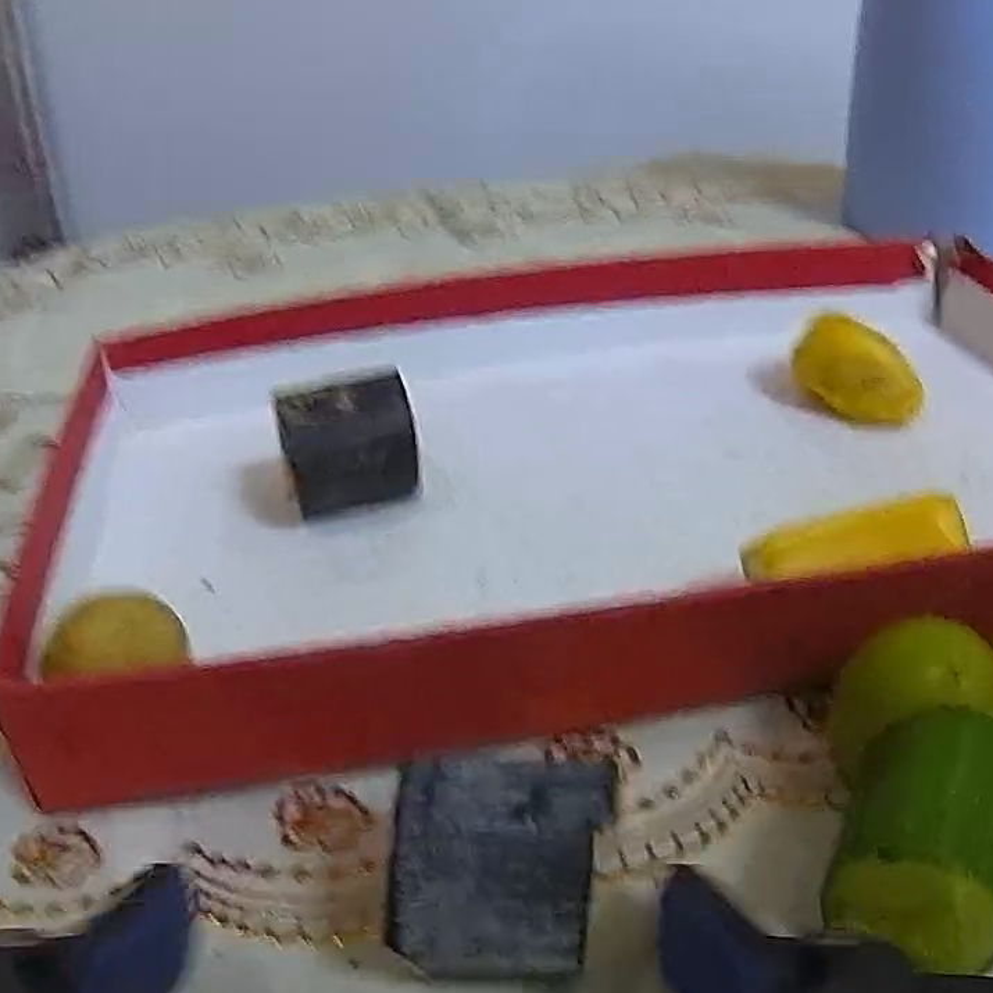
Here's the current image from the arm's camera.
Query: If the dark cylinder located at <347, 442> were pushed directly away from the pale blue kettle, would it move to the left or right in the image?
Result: Left
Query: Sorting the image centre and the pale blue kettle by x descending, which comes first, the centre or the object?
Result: The object
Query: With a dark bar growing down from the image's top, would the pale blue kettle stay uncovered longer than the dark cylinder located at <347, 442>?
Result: No
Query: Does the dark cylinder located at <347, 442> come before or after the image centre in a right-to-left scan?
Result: After
